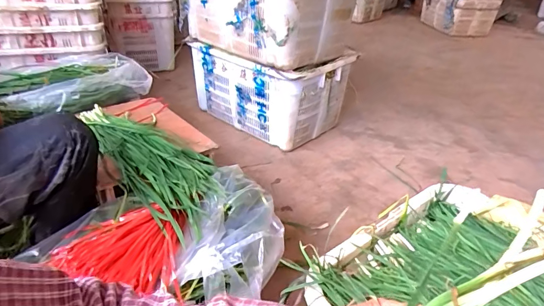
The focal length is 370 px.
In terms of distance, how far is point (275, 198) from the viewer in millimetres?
1328

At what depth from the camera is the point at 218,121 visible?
1.721m

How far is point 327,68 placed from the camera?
143.2 centimetres

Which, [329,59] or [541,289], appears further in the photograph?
[329,59]

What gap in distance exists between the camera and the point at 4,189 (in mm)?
674

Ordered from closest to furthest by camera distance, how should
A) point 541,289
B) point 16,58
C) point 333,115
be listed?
point 541,289 < point 16,58 < point 333,115

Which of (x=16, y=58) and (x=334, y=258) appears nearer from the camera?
(x=334, y=258)

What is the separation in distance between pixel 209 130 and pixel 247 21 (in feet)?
1.802

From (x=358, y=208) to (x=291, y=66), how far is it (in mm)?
556

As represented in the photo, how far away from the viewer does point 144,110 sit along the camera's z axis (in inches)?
47.68

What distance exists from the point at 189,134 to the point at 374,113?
1192 mm

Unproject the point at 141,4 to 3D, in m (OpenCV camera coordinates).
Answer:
(-0.600, -0.682, 1.712)

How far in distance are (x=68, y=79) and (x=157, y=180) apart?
54.0 centimetres

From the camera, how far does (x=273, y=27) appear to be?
1254mm

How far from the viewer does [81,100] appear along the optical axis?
118.5 cm

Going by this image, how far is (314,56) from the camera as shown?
1.417 m

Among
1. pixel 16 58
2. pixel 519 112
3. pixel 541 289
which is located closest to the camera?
pixel 541 289

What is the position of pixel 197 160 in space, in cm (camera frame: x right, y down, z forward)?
(-19.3, 2.0, 96.8)

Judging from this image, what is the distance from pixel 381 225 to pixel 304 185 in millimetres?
694

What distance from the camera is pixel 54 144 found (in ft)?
2.335

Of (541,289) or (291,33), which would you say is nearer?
(541,289)

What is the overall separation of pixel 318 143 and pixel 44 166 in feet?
3.838

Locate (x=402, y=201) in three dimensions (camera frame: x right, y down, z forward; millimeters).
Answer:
(261, 98, 741)
